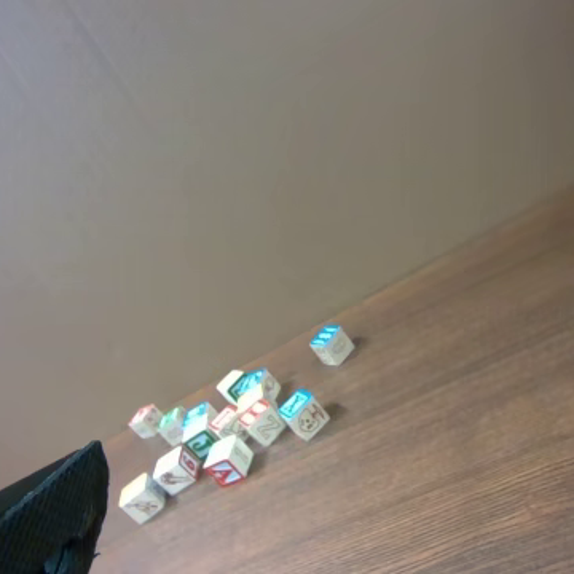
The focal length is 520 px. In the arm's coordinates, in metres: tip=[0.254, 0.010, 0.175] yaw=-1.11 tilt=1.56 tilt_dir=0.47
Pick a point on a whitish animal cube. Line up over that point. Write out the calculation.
Whitish animal cube: at (228, 461)
Where the gripper would land: below the image
Error right in the image ≈ -0.241 m
Error up in the image ≈ 0.282 m
Image right, in the arm's axes = (cos(yaw), sin(yaw)) = (cos(-1.11), sin(-1.11)) = (0.445, -0.896)
Image up, in the arm's axes = (-sin(yaw), cos(yaw)) = (0.896, 0.445)
Move = error right * image right + error up * image up = -0.241 * (0.445, -0.896) + 0.282 * (0.896, 0.445) = (0.145, 0.341) m
Goal = tip + move = (0.254, 0.010) + (0.145, 0.341) = (0.399, 0.351) m
Length of the move = sqrt(0.145^2 + 0.341^2) = 0.371 m
Lined up before the move (within 0.02 m)? 0.371 >= 0.02, so no
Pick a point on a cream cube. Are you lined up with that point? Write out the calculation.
Cream cube: at (260, 421)
Where the gripper would land: below the image
Error right in the image ≈ -0.211 m
Error up in the image ≈ 0.315 m
Image right, in the arm's axes = (cos(yaw), sin(yaw)) = (cos(-1.11), sin(-1.11)) = (0.445, -0.896)
Image up, in the arm's axes = (-sin(yaw), cos(yaw)) = (0.896, 0.445)
Move = error right * image right + error up * image up = -0.211 * (0.445, -0.896) + 0.315 * (0.896, 0.445) = (0.188, 0.329) m
Goal = tip + move = (0.254, 0.010) + (0.188, 0.329) = (0.442, 0.339) m
Length of the move = sqrt(0.188^2 + 0.329^2) = 0.379 m
Lined up (within 0.02 m)? 0.379 >= 0.02, so no
